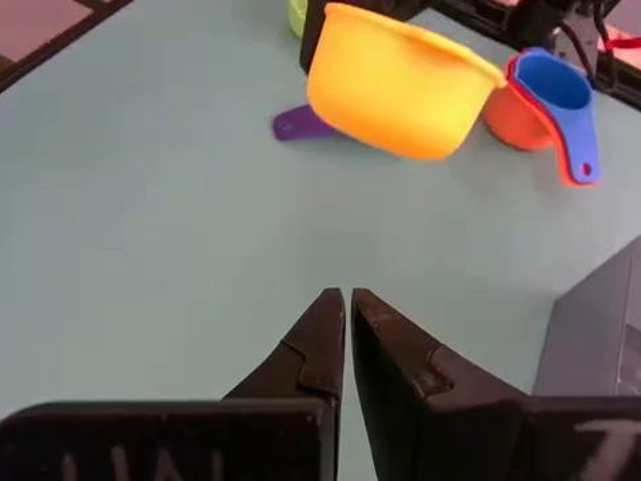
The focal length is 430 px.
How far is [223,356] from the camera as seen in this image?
0.27m

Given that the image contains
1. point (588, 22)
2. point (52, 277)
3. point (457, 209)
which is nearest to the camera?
point (52, 277)

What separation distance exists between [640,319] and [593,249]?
2.64 inches

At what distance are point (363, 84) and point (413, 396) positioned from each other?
0.332ft

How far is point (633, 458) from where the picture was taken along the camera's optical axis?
36mm

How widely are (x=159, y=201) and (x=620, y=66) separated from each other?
536 millimetres

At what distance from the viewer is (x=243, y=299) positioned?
287 millimetres

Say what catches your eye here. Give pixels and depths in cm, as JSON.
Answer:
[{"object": "orange cup", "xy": [506, 119], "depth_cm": 39.9}, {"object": "blue cup", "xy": [553, 92], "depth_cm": 40.2}]

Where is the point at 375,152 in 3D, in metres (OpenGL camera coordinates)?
(0.048, 0.076, -0.376)

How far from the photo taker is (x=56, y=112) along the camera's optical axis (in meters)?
0.33

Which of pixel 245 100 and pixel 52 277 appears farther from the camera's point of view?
pixel 245 100

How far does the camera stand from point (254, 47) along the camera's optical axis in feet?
1.35

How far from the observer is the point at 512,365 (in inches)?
12.03

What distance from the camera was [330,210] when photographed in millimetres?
337

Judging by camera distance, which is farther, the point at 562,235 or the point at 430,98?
the point at 562,235

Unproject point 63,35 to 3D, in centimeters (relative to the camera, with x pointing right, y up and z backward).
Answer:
(-22.2, 17.7, -36.8)

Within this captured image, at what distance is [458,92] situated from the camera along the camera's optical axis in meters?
0.13

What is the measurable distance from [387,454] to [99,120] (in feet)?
1.12
